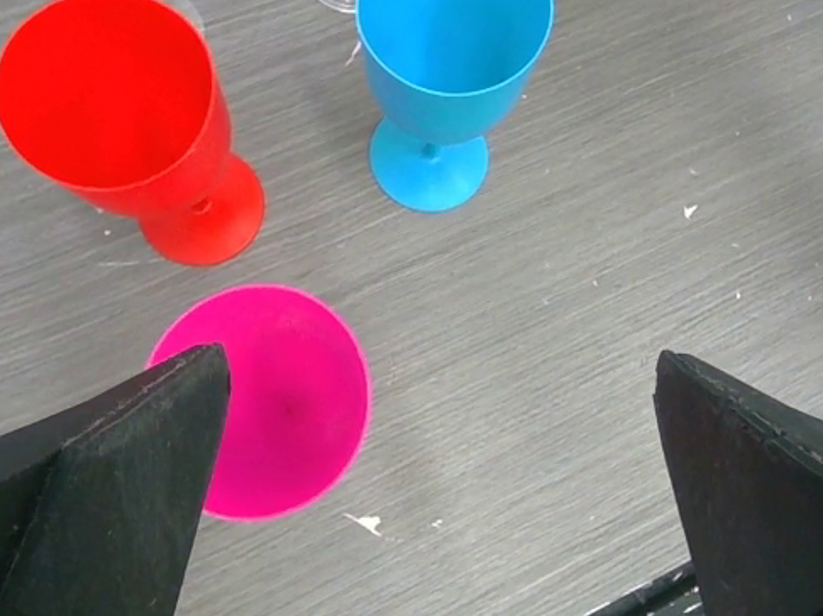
Were the photo reflected across its horizontal midline, where would the red cup end up, right or left? Answer: left
If I flick the red cup sideways toward whichever left-or-right border of the image is farthest, does it go left or right? Answer: right
